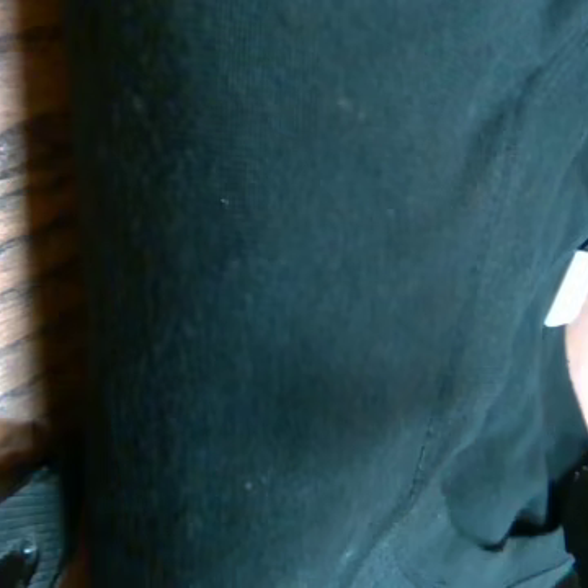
find the forward offset of the black fabric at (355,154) from the fingertips along the tool axis
No need to be exact. Approximately 27 millimetres.
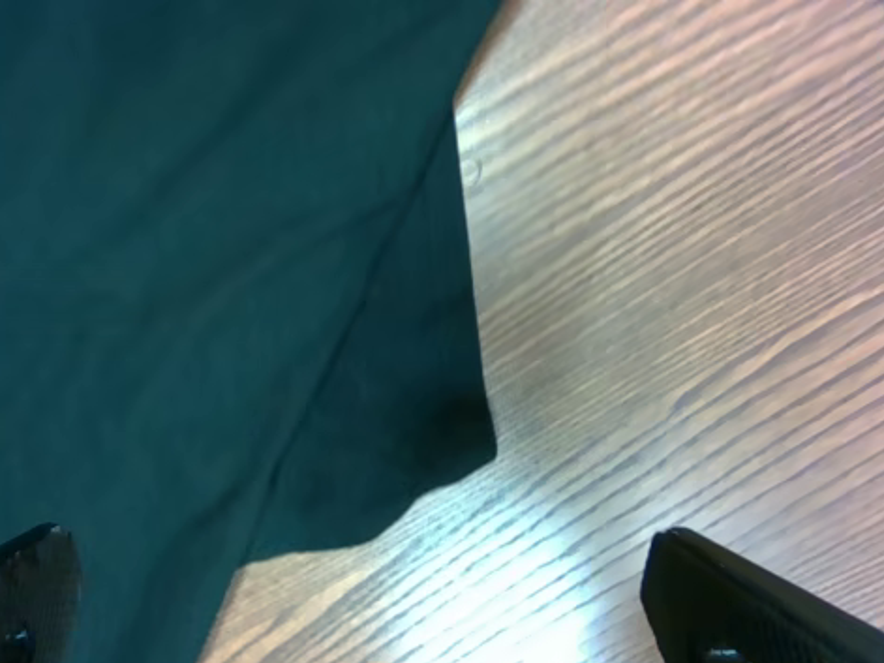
find the forward offset of the black fabric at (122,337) from the fingertips along the tool axis
No need to be exact. Approximately 207 millimetres.
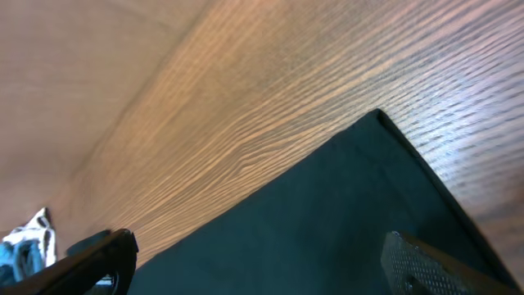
find the forward offset of the black fabric at (293,244) from the fingertips along the tool axis
No need to be exact. Approximately 77 millimetres.
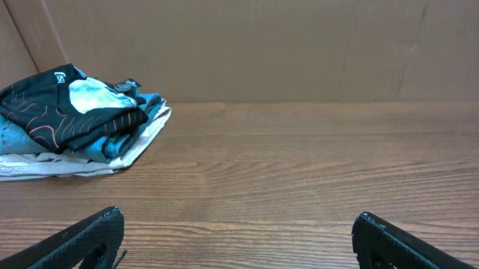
find the forward offset of the black fabric at (37,107) from the fingertips along the tool axis
No need to be exact. Approximately 262 millimetres.
